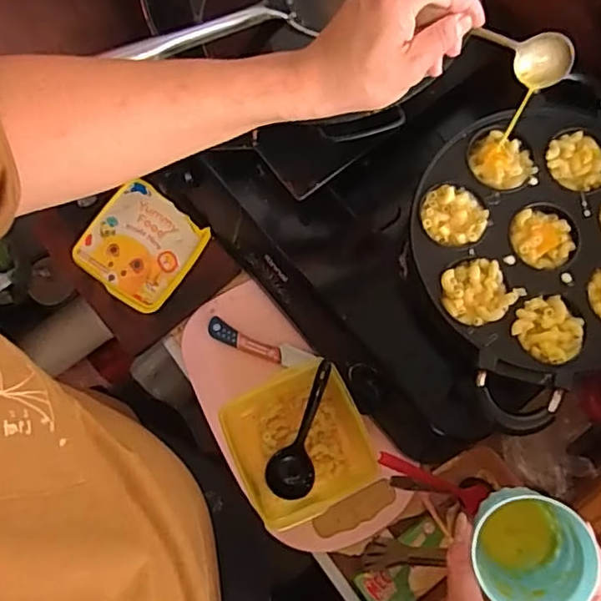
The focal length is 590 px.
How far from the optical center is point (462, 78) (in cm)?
65.6

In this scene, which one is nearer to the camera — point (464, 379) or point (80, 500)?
point (80, 500)

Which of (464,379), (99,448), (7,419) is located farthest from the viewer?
(464,379)

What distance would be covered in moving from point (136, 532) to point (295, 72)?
315mm

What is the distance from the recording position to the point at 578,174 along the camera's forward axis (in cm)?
61.5

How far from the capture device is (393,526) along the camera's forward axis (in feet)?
2.296

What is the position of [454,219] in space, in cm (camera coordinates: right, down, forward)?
(15.7, -8.3, 60.2)

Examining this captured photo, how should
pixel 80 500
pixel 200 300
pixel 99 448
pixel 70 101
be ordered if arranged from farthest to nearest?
pixel 200 300 → pixel 70 101 → pixel 99 448 → pixel 80 500

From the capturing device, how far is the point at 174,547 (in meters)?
0.379

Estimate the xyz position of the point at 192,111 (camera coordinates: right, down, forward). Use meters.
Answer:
(-0.074, -0.130, 0.405)

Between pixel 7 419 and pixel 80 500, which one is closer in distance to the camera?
pixel 7 419

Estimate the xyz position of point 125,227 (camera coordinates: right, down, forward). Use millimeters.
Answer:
(-228, -95, 768)

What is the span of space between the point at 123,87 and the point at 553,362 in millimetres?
455

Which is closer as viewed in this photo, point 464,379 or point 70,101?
point 70,101

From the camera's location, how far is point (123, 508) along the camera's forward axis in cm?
34.7

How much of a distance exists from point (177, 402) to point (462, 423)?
684 millimetres

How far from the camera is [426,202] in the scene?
0.605 meters

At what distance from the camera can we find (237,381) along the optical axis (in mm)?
732

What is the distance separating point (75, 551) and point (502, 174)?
0.521 meters

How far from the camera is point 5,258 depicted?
834 millimetres

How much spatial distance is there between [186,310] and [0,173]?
0.399 meters

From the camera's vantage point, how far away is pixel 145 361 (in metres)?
1.189

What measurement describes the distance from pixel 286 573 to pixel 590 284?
737mm
